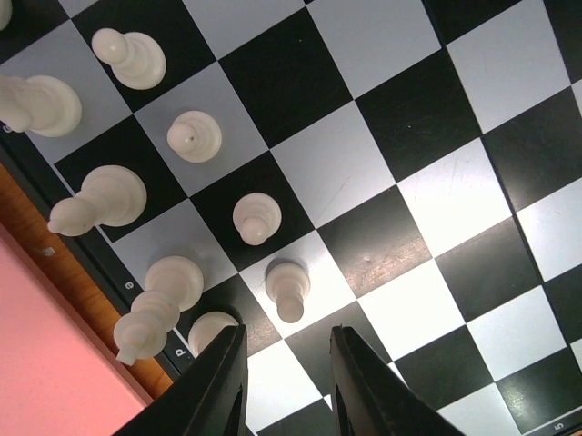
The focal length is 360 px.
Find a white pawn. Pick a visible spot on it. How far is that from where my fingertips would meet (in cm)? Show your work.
Where the fingertips would meet: pixel (290, 347), depth: about 9.5 cm
White pawn: pixel (136, 58), depth: about 9.6 cm
Ahead = object depth - fingertip depth = 9.6 - 9.5 = 0.1 cm
Right of the fingertips: about -4.2 cm
Down from the fingertips: about -7.8 cm
Distance = sqrt(ahead^2 + right^2 + down^2) = sqrt(0.1^2 + (-4.2)^2 + (-7.8)^2) = 8.9 cm
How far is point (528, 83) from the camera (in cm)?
11.5
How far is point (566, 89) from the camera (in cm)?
11.6
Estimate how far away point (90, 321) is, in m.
0.147
